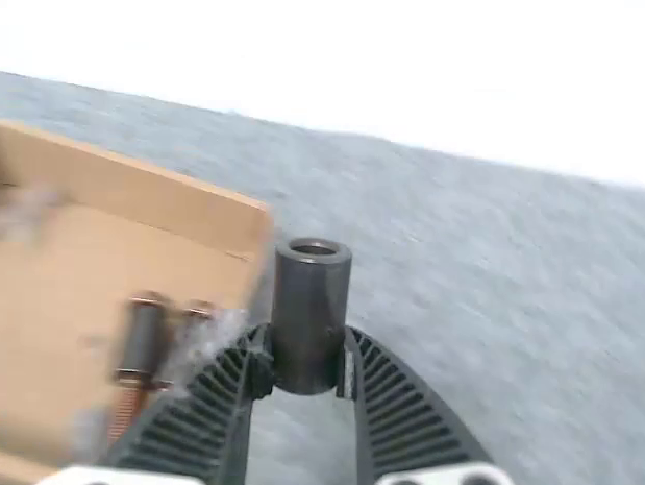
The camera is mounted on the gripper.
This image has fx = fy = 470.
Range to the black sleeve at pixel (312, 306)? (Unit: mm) 109 mm
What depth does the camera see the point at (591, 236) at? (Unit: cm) 37.3 cm
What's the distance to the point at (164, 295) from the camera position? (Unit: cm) 24.8 cm
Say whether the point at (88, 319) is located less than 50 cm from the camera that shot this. yes
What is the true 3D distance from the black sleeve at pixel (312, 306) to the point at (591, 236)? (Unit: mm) 343 mm
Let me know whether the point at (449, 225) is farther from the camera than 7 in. yes
